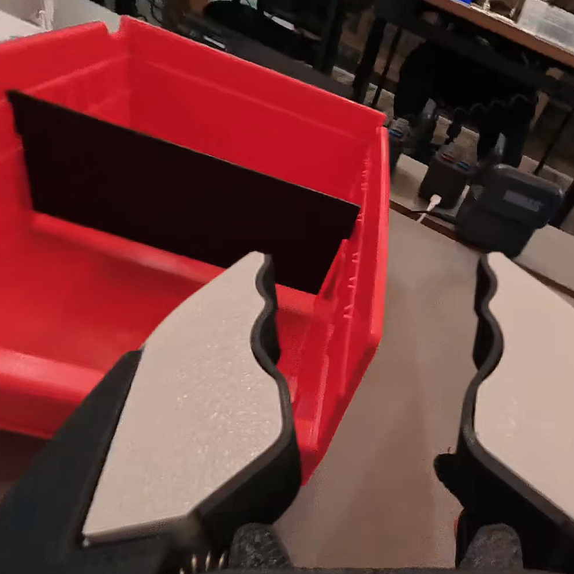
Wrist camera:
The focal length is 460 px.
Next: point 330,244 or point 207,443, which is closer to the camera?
point 207,443
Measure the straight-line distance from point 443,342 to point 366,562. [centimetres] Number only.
17.0
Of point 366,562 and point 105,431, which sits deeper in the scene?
point 366,562
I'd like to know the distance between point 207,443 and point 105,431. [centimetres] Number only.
1.7
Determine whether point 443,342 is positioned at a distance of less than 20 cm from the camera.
Nope.
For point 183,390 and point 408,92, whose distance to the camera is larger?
point 408,92
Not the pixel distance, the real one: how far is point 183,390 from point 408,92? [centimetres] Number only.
209.9
